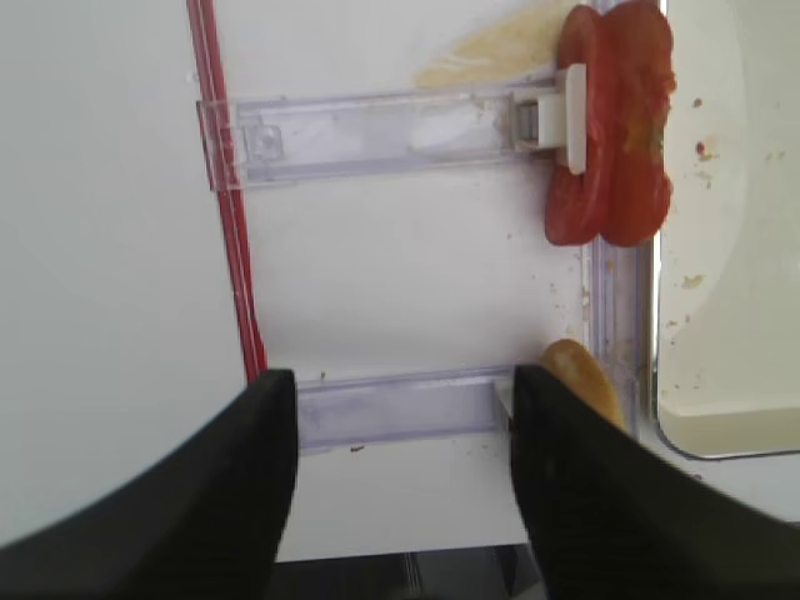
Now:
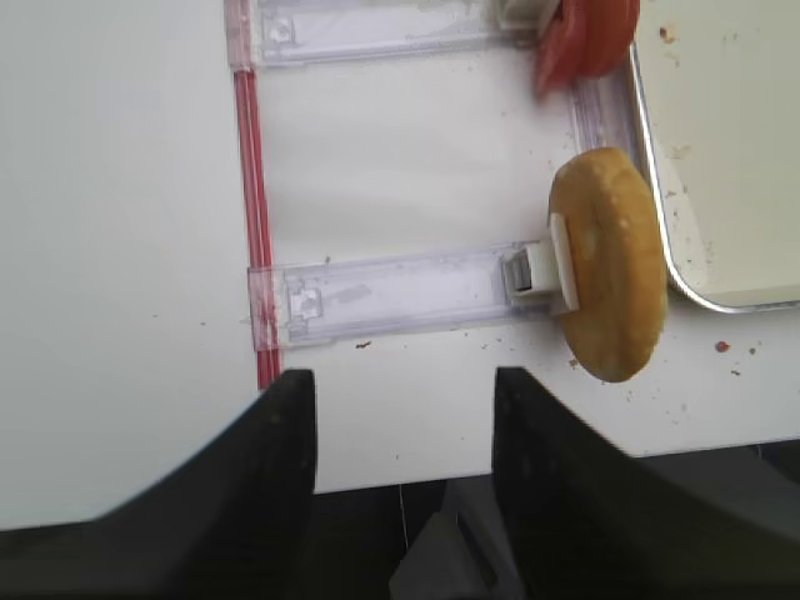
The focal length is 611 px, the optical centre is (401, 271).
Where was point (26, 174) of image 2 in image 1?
[14, 292]
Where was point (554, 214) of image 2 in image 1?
hidden
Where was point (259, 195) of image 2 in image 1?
[253, 316]
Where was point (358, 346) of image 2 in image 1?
[352, 450]
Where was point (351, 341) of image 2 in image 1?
[346, 445]
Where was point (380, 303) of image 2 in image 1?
[374, 416]
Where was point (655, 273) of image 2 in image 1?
hidden
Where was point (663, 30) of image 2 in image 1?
[700, 146]
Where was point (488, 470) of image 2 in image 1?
[464, 546]
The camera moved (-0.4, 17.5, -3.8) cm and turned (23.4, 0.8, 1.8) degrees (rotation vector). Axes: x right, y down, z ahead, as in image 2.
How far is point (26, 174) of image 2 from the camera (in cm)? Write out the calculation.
In image 1: (14, 292)
Lens distortion: small
Without the rotation = (14, 292) rotated by (-23.4, -0.8, -1.8) degrees = (-37, 577)
Parallax in y = 577 - 174 = 403 px
Pixels from centre = 577 - 271 = 306 px
Depth = (focal length · move down - pixels from centre · move ahead) / parallax = (611 · 17.5 - 306 · (-3.8)) / 403 = (10692.5 - (-1162.8)) / 403 = 11855.3 / 403 = 29.4 cm
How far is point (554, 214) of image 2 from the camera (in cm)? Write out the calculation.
In image 1: hidden, so can't triangulate
Depth ≈ 25.4 cm
